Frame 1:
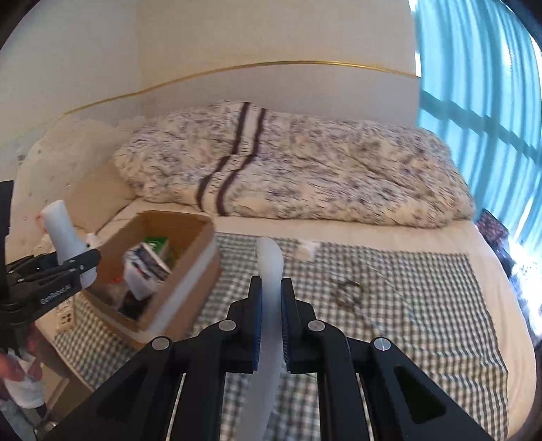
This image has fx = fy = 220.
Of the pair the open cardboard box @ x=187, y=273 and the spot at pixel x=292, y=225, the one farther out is the spot at pixel x=292, y=225.
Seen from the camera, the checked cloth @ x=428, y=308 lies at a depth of thirty-five centimetres.
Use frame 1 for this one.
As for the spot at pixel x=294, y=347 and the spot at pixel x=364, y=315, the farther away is the spot at pixel x=364, y=315.
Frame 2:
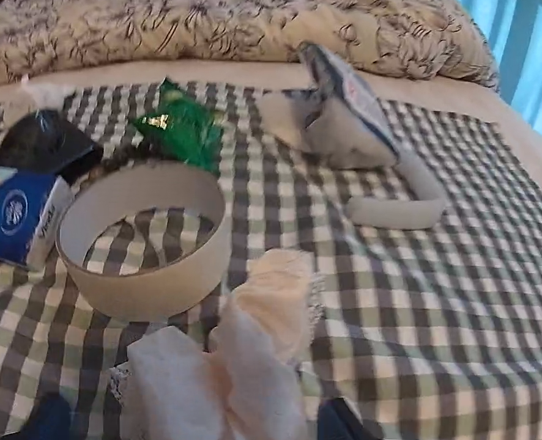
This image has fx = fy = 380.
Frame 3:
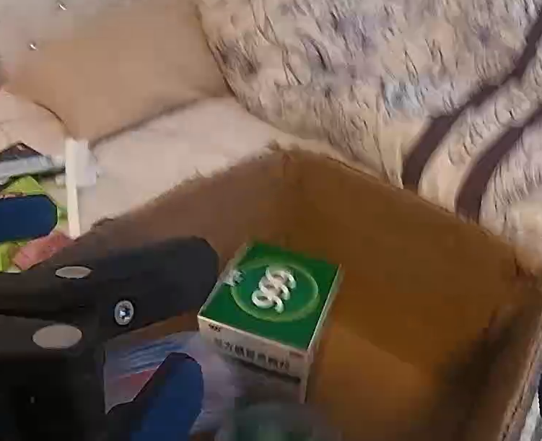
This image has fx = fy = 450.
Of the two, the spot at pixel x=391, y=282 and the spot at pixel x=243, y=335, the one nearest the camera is the spot at pixel x=243, y=335.
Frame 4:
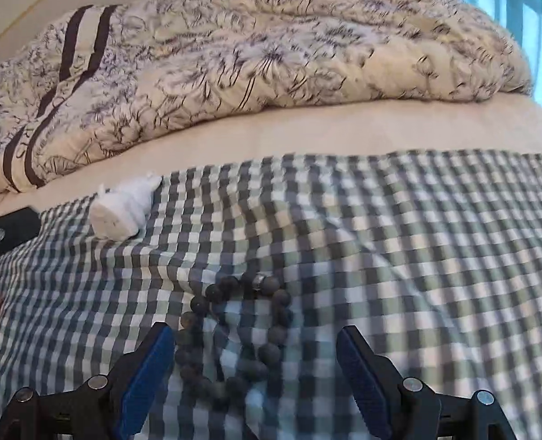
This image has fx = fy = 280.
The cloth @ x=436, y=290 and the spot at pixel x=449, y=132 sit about twenty-one centimetres from each other.
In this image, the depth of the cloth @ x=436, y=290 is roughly fourteen centimetres.
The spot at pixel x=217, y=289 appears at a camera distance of seventeen centimetres.
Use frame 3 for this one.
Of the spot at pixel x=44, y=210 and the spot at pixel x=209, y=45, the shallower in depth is the spot at pixel x=44, y=210.
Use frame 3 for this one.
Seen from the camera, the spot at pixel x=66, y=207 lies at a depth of fifty centimetres.
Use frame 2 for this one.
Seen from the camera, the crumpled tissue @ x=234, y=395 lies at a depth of ten centimetres.
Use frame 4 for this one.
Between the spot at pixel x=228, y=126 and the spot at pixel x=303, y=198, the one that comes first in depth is the spot at pixel x=303, y=198.
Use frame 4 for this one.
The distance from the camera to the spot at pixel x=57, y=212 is twenty-eight centimetres.
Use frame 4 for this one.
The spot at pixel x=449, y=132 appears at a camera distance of twenty-six centimetres.
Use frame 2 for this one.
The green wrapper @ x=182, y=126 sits twenty-four centimetres from the camera.
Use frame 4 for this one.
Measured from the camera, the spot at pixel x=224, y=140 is thirty-one centimetres away.
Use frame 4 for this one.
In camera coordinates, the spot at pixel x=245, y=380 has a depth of thirteen centimetres.
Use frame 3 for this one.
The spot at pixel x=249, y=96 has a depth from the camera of seventy-seven centimetres.
